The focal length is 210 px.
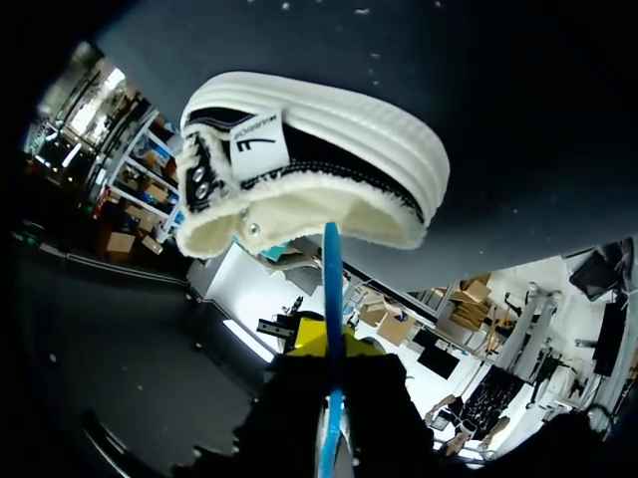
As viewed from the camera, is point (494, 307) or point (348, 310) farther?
point (494, 307)

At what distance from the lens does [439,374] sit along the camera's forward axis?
236.3 centimetres

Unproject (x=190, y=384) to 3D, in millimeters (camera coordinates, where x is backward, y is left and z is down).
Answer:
(-2205, 2184, 2008)

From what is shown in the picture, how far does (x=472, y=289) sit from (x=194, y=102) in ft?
6.512

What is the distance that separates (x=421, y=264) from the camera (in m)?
0.283

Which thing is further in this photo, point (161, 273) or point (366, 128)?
point (161, 273)

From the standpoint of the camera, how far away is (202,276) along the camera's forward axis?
3.828 m

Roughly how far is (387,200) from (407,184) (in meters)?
0.012

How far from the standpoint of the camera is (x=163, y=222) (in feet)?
7.623

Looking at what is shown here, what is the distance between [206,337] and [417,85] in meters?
4.469

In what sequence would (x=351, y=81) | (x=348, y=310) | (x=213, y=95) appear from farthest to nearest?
(x=348, y=310) → (x=213, y=95) → (x=351, y=81)

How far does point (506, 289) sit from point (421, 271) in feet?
6.942

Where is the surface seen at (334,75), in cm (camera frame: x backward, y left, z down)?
(-7.8, -0.1, -9.2)

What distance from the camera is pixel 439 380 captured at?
8.546 ft

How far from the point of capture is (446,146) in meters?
0.085

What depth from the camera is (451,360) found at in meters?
2.399

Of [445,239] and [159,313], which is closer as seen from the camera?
[445,239]

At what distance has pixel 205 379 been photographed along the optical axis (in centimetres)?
253.8

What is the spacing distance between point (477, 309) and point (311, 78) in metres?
2.973

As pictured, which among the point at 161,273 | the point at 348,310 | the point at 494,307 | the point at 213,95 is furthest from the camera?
the point at 161,273

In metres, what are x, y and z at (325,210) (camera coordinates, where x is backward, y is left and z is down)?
(-0.149, 0.005, -0.032)

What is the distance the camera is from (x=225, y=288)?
154.88 inches

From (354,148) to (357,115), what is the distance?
20 mm
